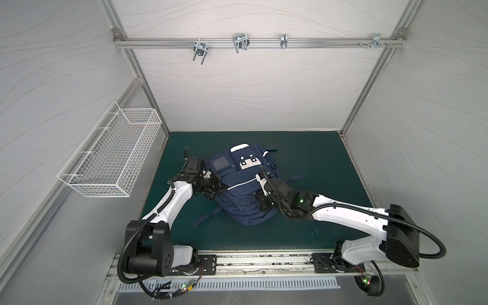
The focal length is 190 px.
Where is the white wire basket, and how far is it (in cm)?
(125, 136), 77.6 cm
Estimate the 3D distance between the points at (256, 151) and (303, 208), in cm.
54.4
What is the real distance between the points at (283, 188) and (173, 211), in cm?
33.6
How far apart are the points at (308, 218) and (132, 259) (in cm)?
46.9
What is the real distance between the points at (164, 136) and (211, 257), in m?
0.835
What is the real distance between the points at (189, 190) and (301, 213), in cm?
35.5
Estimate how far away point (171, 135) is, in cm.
124.6
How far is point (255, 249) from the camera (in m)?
0.792
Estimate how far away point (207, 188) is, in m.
0.730
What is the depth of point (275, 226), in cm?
86.5
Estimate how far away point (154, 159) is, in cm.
115.3
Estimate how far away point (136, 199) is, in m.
0.926
